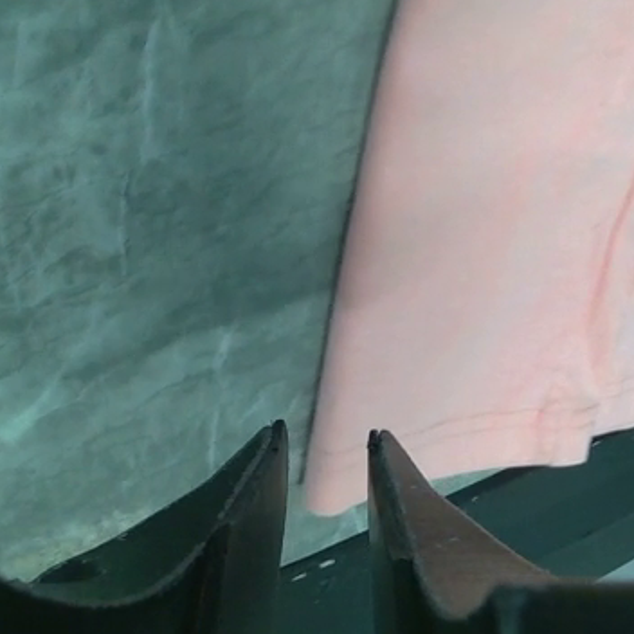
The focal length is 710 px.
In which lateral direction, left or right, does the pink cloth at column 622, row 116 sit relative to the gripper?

That's right.

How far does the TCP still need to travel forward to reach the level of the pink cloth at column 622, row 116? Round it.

I'd say 4 in.

